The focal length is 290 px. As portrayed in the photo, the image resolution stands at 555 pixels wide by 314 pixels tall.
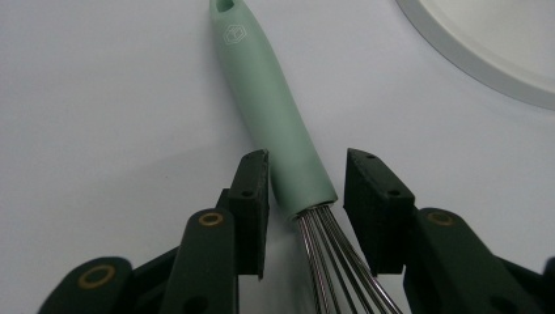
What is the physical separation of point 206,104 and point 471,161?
0.440 ft

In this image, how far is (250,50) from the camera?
0.397ft

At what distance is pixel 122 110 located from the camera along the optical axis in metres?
0.128

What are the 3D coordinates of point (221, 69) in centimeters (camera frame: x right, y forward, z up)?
(-2.8, 14.1, 4.3)

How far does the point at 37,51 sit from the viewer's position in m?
0.132

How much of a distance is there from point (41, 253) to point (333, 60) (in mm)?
154

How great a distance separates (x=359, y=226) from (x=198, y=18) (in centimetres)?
13.2

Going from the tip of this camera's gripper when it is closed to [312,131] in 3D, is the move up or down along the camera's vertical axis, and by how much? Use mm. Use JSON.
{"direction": "up", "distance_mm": 20}

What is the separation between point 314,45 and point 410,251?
0.118 metres

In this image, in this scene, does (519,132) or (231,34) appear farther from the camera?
(519,132)

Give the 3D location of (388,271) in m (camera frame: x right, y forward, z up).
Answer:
(0.030, 0.077, -0.031)

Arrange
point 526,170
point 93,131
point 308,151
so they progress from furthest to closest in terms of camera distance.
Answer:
point 526,170
point 93,131
point 308,151

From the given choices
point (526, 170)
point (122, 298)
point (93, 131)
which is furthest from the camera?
point (526, 170)

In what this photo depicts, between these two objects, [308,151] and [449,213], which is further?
[308,151]

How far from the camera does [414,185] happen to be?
13.3cm

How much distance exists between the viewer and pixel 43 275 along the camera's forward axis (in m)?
0.103

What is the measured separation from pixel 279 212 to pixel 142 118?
2.94 inches

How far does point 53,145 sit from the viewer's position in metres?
0.119

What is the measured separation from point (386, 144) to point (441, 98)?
0.148 feet

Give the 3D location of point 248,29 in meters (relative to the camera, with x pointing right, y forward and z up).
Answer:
(-0.013, 0.124, 0.056)

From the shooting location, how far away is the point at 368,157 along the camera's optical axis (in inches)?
3.55

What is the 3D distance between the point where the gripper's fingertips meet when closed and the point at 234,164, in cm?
3.1

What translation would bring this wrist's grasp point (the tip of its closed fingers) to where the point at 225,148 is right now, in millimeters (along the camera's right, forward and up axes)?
(-33, 14, 11)

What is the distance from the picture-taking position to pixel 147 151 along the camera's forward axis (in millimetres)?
123

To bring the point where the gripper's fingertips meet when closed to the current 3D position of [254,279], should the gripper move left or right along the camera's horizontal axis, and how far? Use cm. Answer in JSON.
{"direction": "left", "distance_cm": 1.9}

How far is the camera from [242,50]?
121 mm
